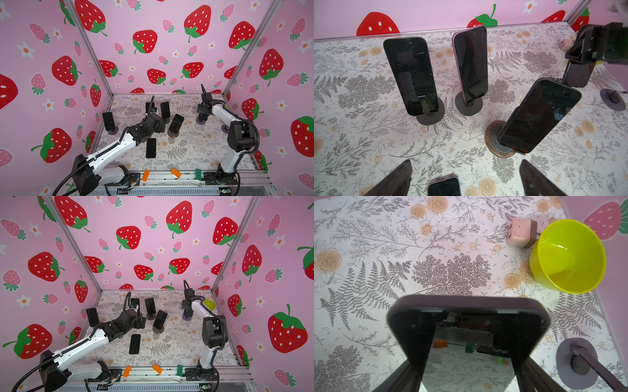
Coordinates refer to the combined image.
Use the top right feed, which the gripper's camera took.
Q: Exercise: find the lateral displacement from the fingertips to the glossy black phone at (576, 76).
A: right 13 inches
